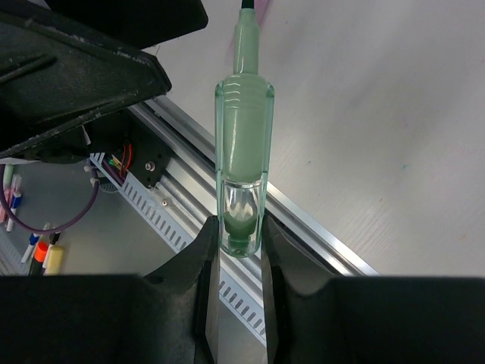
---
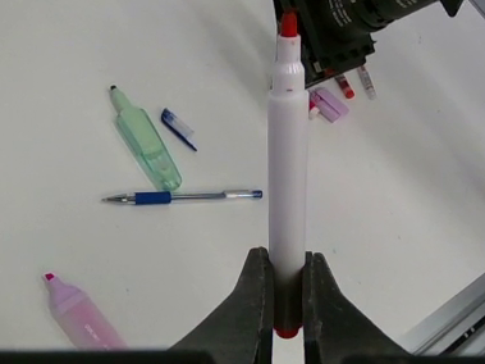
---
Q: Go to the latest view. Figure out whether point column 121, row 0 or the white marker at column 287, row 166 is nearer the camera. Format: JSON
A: {"estimate": "white marker at column 287, row 166"}
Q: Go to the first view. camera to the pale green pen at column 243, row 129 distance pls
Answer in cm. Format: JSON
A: {"estimate_cm": 12.9}
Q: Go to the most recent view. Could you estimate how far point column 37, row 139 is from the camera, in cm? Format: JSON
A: {"estimate_cm": 42.9}
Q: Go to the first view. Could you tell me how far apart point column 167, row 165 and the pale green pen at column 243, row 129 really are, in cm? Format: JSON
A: {"estimate_cm": 29.8}
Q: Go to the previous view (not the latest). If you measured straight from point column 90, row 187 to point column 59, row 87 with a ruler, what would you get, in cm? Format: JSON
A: {"estimate_cm": 43.8}
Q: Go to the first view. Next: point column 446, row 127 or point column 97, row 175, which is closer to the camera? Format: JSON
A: {"estimate": "point column 446, row 127"}
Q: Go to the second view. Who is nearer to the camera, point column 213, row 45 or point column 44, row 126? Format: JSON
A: {"estimate": "point column 44, row 126"}
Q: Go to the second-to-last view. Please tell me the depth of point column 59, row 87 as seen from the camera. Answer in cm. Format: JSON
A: {"estimate_cm": 10.6}
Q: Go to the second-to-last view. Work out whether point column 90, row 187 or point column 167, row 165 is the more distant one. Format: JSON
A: {"estimate": "point column 90, row 187"}
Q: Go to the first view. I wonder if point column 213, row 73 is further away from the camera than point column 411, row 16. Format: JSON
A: {"estimate": true}
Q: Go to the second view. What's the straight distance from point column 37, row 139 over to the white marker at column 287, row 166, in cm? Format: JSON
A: {"estimate_cm": 36.7}
